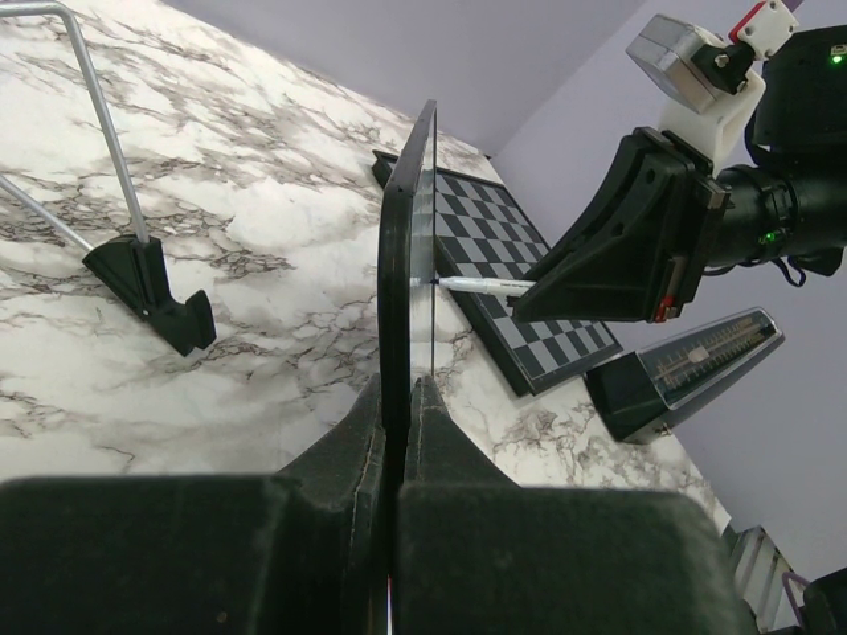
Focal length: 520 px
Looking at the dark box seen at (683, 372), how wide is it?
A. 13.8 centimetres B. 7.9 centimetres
B. 7.9 centimetres
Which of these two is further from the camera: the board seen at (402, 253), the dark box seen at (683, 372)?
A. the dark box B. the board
A. the dark box
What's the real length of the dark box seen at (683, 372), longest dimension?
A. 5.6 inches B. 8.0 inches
B. 8.0 inches
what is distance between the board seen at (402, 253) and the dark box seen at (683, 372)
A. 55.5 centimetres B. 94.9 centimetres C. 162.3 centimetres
A. 55.5 centimetres
